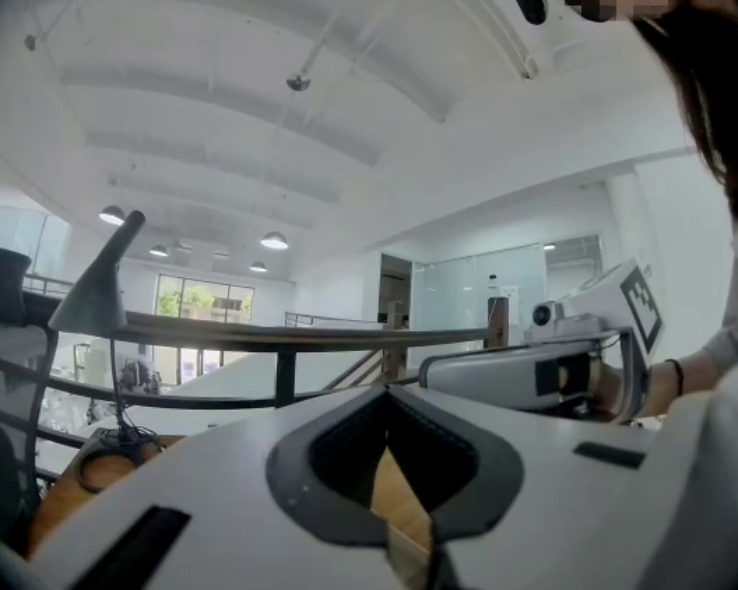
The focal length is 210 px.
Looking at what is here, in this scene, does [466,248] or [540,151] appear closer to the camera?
[540,151]

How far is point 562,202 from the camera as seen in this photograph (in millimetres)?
2313

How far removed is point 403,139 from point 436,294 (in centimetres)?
289.3

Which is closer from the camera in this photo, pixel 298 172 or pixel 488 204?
pixel 488 204

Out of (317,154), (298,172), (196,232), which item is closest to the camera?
(317,154)

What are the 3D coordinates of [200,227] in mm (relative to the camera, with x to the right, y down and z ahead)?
(-4301, -1667, 4440)

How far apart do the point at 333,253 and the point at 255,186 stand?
207.0 cm

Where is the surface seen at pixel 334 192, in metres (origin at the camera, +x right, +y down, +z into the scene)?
(-0.717, -2.105, 4.031)

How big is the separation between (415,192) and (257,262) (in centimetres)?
488.4

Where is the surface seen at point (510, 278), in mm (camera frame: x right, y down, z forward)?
(2323, -245, 3048)

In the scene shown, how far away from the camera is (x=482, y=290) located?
3.418 meters

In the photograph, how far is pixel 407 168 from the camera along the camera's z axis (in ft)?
8.560

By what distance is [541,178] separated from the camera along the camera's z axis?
49.59 inches

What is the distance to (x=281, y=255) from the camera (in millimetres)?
5885

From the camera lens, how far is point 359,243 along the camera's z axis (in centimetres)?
335.1

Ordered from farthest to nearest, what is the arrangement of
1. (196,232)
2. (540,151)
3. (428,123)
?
(196,232)
(428,123)
(540,151)

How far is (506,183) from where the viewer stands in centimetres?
151.5

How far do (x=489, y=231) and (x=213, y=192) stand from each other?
5.512m

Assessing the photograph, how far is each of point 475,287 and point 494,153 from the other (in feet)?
7.858

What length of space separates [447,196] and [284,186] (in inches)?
120.05

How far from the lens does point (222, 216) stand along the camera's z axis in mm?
4205

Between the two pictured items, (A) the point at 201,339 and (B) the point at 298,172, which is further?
(B) the point at 298,172

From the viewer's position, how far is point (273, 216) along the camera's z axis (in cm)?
447.2
